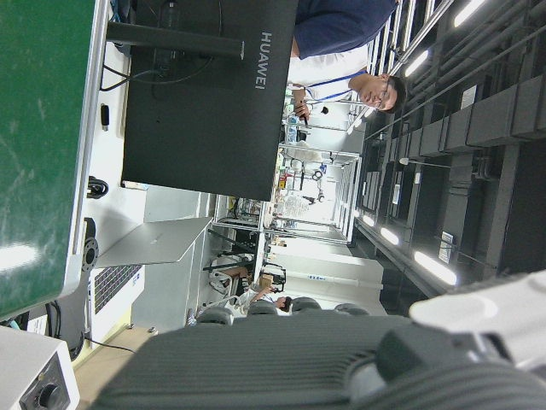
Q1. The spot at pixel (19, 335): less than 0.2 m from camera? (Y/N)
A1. N

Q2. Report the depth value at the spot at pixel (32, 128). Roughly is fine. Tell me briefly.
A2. Roughly 0.28 m from the viewpoint.

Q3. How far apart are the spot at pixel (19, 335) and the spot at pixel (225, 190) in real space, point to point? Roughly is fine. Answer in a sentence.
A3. They're about 0.43 m apart.

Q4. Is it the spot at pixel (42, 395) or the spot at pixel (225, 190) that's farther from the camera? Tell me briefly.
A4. The spot at pixel (225, 190), by depth.

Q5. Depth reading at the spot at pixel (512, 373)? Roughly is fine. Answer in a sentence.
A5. That's 0.06 m.

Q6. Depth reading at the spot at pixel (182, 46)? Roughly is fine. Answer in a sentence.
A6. Its depth is about 0.69 m.

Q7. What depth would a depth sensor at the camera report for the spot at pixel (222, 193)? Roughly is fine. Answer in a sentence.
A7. Its depth is about 0.78 m.

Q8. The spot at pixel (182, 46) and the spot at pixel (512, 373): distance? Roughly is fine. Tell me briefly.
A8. Around 0.73 m.

